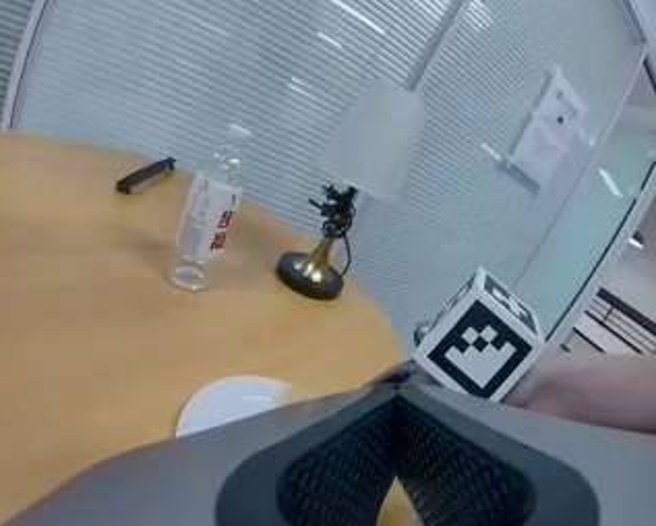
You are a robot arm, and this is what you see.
camera depth of point (590,247) (metres) = 1.62
depth to point (423,30) (metres) = 0.80
depth to point (483,174) (metres) = 1.12
point (303,295) depth (from camera) (metres) = 0.56
which farther point (588,46) vs point (619,255) = point (619,255)
point (156,433) depth value (metres) = 0.25
Euclidean point (619,255)–point (588,46) (metres) = 1.60
distance point (303,295) to point (590,247) (metres) = 2.07
